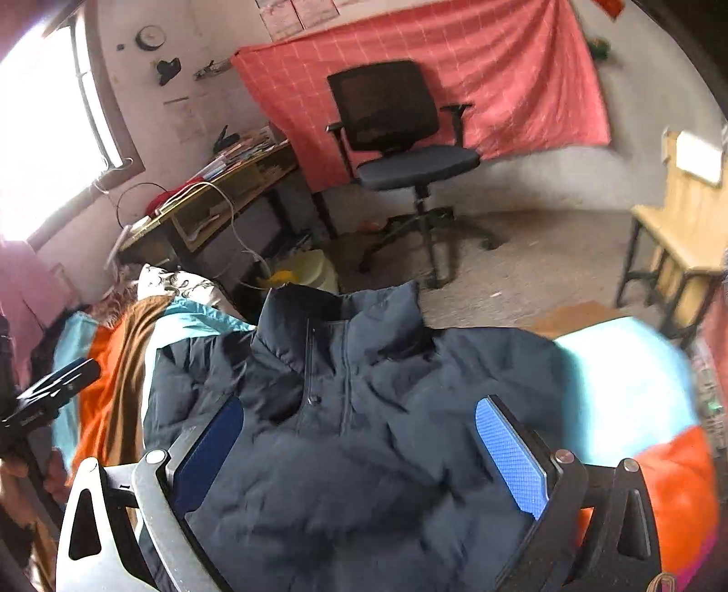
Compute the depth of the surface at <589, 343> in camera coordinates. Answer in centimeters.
about 25.3 centimeters
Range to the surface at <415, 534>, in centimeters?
about 17.3 centimeters
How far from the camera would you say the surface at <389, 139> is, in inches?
about 44.7 inches
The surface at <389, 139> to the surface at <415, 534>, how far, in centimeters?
about 140.3 centimeters
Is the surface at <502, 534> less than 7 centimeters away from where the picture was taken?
no
